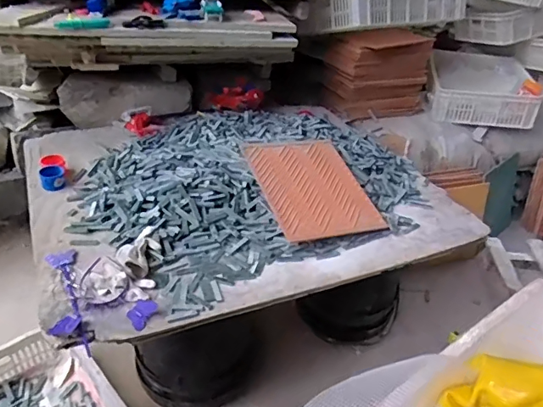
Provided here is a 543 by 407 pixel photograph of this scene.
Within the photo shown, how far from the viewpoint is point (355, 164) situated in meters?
1.369

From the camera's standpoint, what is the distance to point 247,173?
1.212m

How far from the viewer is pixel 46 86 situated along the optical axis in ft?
4.776

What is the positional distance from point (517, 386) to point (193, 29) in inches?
45.92

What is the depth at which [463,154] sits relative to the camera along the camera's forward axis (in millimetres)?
1860

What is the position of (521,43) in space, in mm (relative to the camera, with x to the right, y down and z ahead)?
(1309, -837, 2492)

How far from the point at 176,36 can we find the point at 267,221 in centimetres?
57.5

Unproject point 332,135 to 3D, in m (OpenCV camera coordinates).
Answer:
(0.189, -0.212, 1.485)

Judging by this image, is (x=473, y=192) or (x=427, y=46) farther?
(x=427, y=46)

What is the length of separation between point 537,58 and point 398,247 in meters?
1.936

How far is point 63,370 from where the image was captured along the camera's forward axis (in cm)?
129.7

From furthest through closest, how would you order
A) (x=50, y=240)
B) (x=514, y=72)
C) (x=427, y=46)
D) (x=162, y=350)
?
(x=514, y=72), (x=427, y=46), (x=162, y=350), (x=50, y=240)

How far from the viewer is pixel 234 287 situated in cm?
102.5

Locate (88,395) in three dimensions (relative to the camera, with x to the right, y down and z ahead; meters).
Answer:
(-0.488, 0.513, 1.279)

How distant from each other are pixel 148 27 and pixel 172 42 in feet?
0.312

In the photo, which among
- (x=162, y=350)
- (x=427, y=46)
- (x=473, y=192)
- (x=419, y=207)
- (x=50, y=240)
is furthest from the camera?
(x=427, y=46)

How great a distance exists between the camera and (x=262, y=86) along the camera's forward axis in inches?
68.26

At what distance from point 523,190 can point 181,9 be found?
5.560ft

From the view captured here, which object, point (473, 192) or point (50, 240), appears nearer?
point (50, 240)

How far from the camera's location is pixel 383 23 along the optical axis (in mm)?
1655

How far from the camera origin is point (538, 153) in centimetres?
210.4

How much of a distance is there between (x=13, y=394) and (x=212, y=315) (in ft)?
2.207

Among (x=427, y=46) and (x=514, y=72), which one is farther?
(x=514, y=72)
